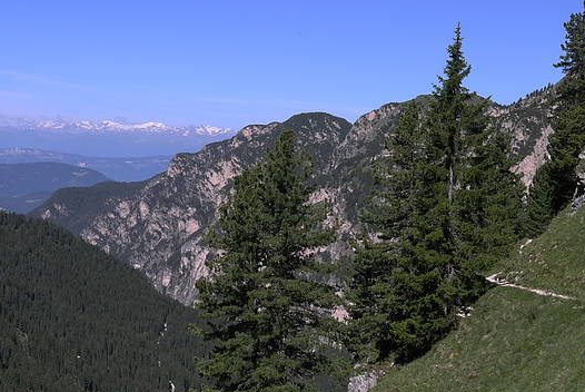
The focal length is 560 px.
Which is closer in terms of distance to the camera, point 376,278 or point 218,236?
point 218,236

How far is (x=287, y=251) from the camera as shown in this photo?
83.0ft

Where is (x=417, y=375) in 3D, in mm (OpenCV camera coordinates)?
(6790, 9751, 29925)

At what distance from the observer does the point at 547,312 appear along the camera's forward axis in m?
28.1

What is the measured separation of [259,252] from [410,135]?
16.5 meters

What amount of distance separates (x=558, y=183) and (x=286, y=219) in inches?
1653

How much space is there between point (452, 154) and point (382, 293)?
1052 centimetres

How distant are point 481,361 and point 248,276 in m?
12.6

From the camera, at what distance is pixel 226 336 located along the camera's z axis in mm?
25105

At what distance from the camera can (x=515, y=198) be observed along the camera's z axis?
6200cm

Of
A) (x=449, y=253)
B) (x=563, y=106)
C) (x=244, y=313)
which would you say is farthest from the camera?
(x=563, y=106)

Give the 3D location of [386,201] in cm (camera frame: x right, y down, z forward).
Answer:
(668, 40, 3961)

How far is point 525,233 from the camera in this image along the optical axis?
58967 millimetres

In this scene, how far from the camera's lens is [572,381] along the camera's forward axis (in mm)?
18715

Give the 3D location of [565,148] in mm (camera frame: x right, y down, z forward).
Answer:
(25501, -4343, 52178)

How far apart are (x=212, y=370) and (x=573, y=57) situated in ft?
155

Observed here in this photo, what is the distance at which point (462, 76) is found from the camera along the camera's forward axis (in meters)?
32.4

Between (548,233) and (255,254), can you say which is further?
(548,233)

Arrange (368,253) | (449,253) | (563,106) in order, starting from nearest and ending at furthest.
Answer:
(449,253) < (368,253) < (563,106)

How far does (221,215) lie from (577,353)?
15.9 metres

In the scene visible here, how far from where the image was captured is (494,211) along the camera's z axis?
105 feet

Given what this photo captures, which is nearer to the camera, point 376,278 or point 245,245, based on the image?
point 245,245

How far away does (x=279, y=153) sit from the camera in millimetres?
27075
